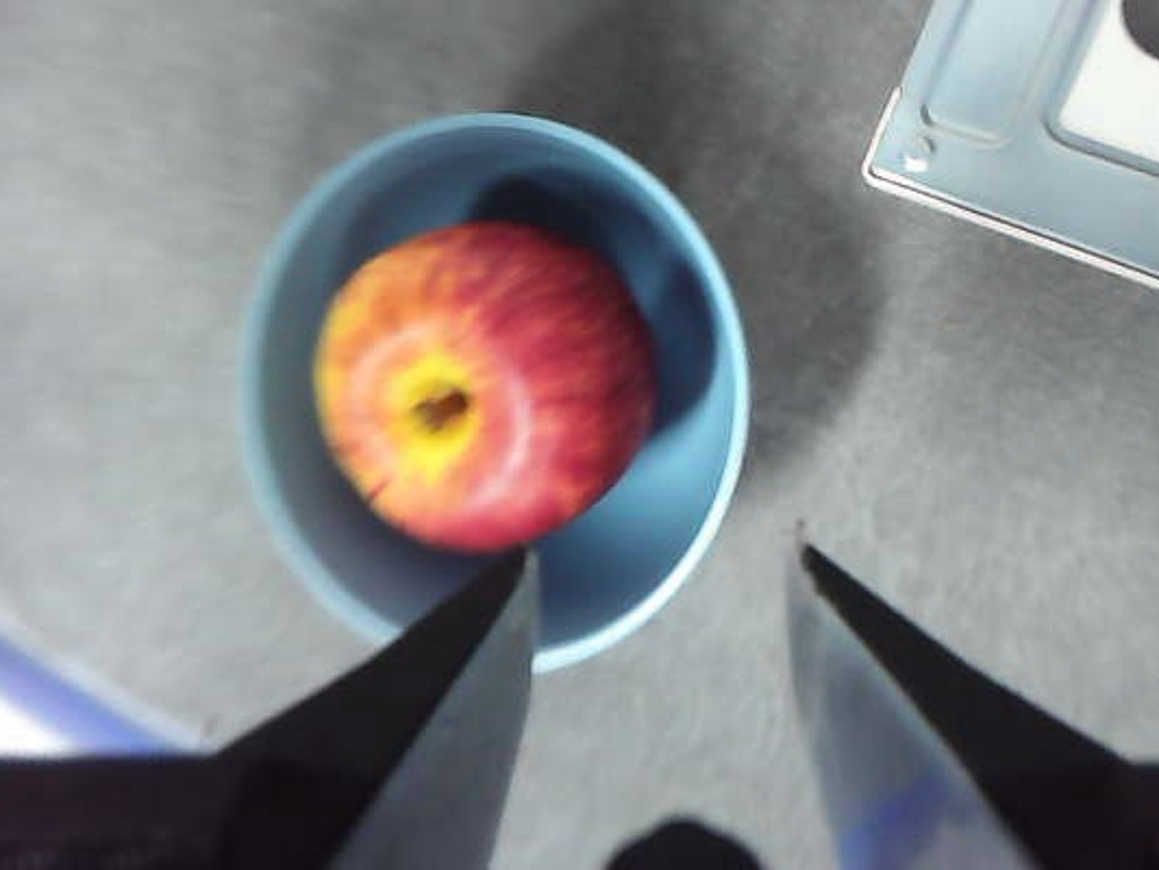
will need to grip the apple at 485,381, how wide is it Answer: 74 millimeters
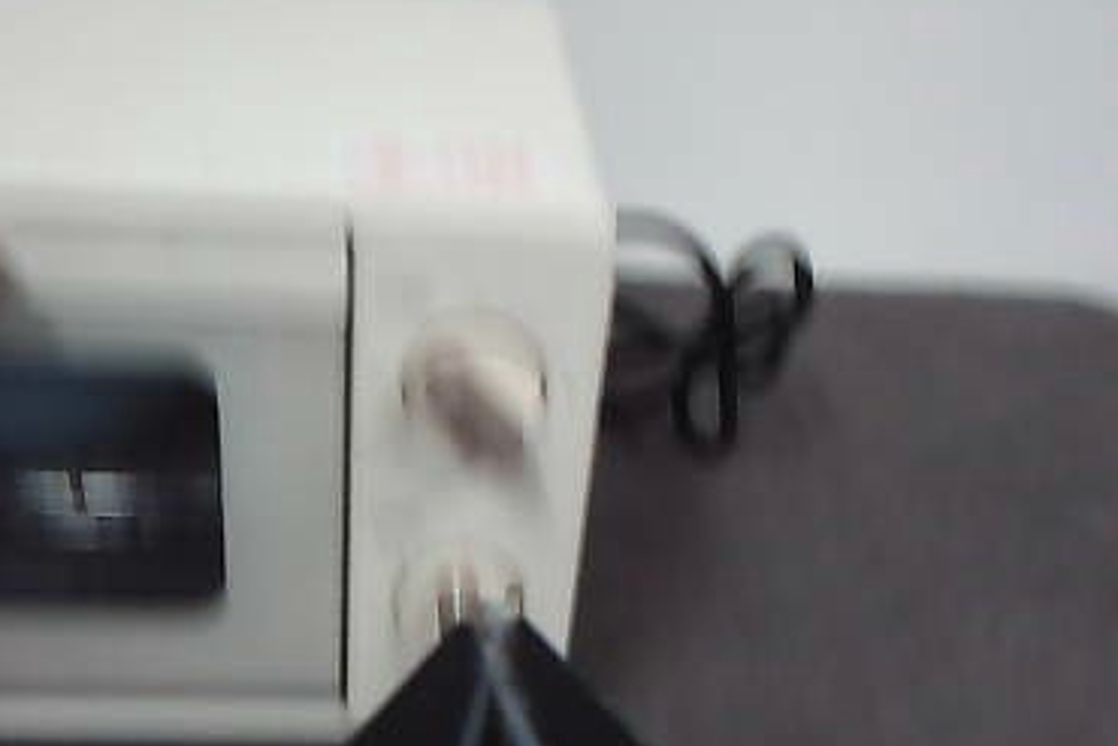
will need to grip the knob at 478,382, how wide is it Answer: 38 millimeters
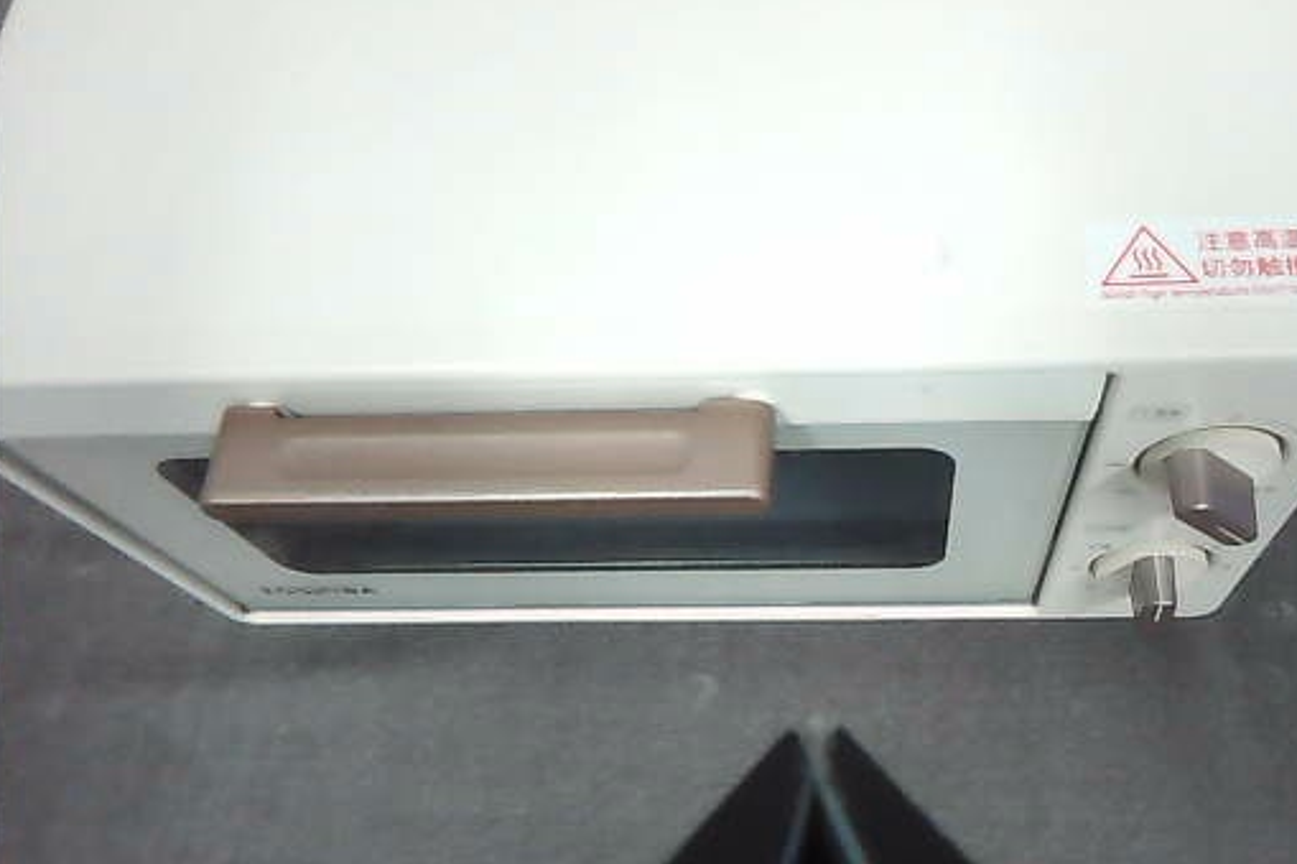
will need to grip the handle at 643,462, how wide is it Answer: 24 millimeters
